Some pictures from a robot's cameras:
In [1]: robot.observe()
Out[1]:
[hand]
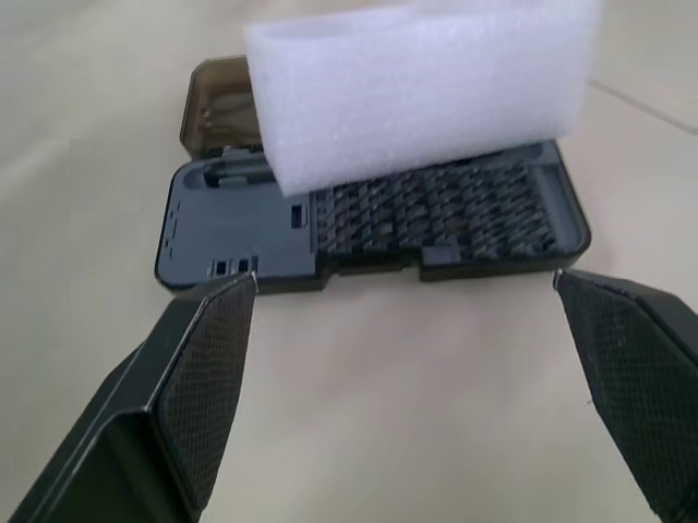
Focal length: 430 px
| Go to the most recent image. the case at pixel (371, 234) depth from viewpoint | 209 mm. |
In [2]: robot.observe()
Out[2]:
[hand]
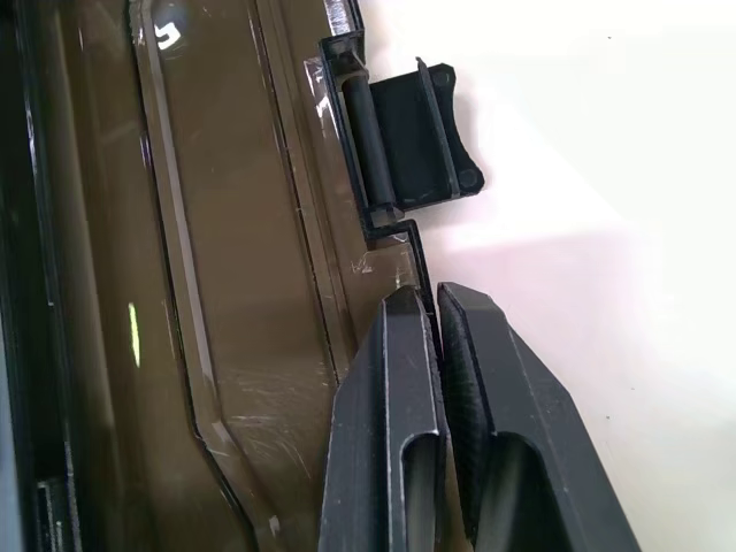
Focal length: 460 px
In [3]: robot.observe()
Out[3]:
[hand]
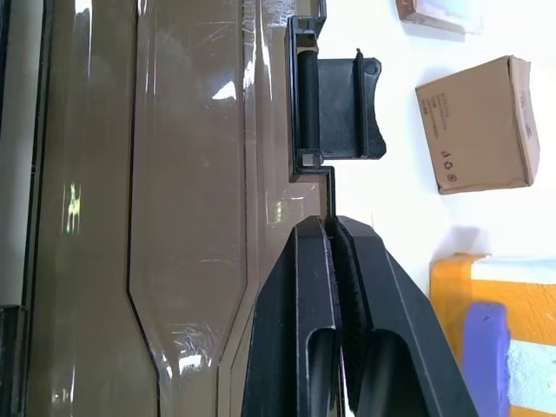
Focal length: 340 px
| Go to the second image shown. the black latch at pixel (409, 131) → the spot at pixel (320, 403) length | 58 mm. |
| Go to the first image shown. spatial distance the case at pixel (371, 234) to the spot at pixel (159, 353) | 155 mm. |
